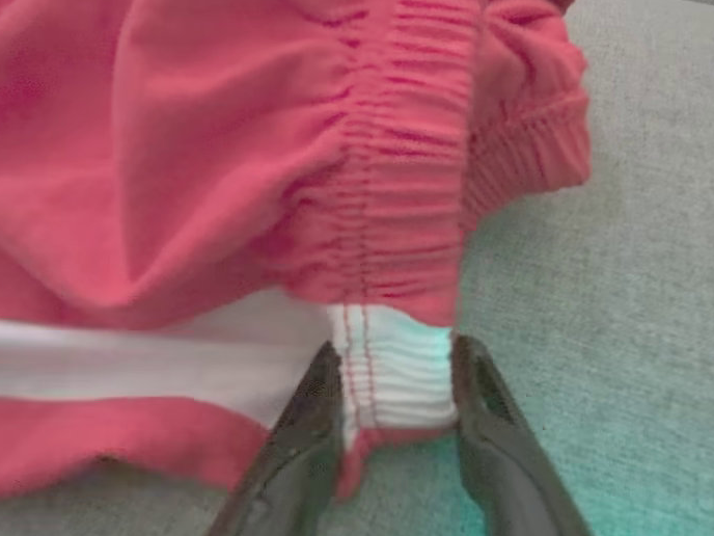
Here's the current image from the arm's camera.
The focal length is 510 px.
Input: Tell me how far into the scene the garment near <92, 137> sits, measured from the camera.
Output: about 10.7 centimeters
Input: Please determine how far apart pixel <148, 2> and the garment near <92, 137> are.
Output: about 3.3 centimeters
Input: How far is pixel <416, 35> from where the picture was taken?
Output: about 8.5 centimeters
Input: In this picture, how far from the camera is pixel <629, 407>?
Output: about 9.7 centimeters
